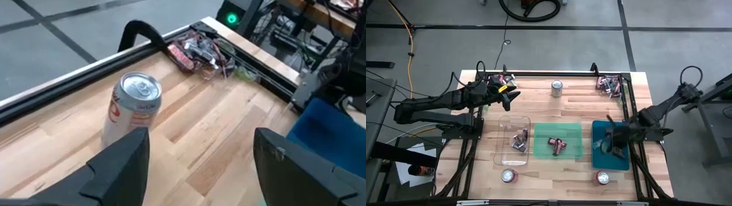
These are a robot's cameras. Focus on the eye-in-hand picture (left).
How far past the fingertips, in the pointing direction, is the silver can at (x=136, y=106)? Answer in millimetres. 240 mm
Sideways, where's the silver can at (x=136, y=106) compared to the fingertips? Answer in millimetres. 63 mm left
